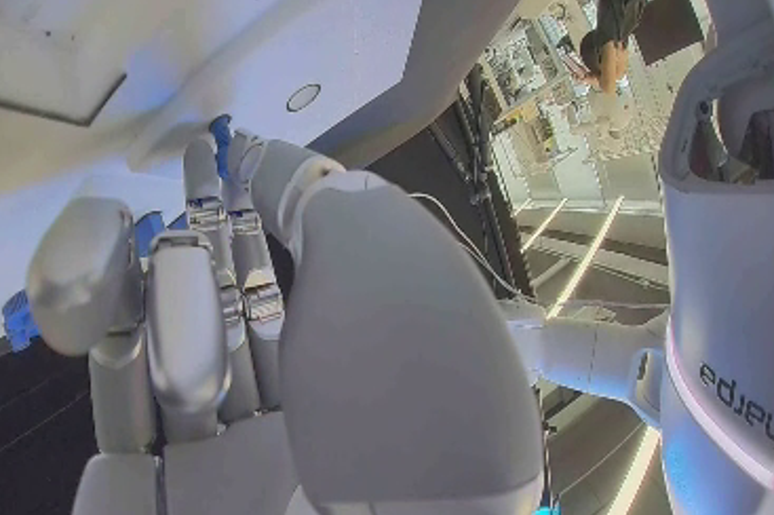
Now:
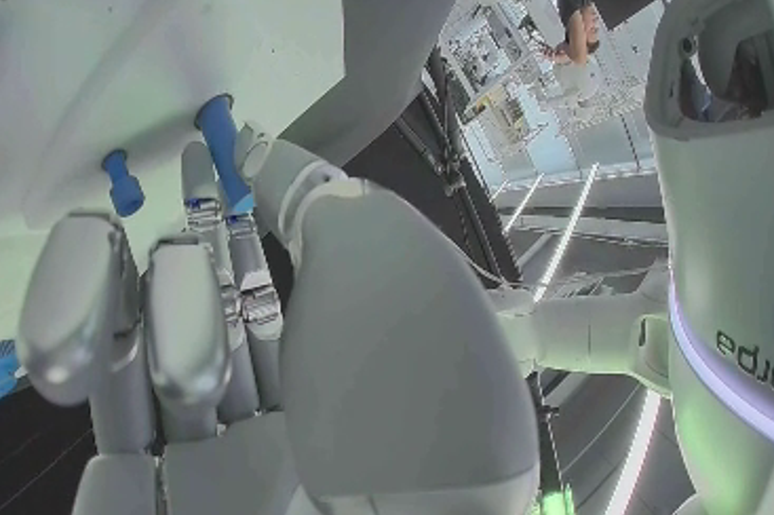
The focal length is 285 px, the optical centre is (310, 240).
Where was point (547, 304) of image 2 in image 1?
[556, 322]
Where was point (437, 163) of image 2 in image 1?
[465, 172]
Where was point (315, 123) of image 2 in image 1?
[362, 121]
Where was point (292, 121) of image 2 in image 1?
[350, 114]
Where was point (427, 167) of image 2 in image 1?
[455, 174]
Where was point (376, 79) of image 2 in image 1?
[423, 85]
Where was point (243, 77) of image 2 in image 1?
[328, 73]
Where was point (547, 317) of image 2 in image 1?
[555, 334]
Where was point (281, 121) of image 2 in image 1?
[342, 113]
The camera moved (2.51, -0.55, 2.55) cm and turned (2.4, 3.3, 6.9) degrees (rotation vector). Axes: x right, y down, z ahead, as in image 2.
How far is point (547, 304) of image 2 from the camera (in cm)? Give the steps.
Same point in image 1: (556, 322)
Lens distortion: too large to triangulate
Depth by eye ~ 33.6 cm
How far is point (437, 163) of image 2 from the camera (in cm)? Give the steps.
Same point in image 1: (465, 172)
Lens distortion: too large to triangulate
Depth by eye ~ 66.1 cm
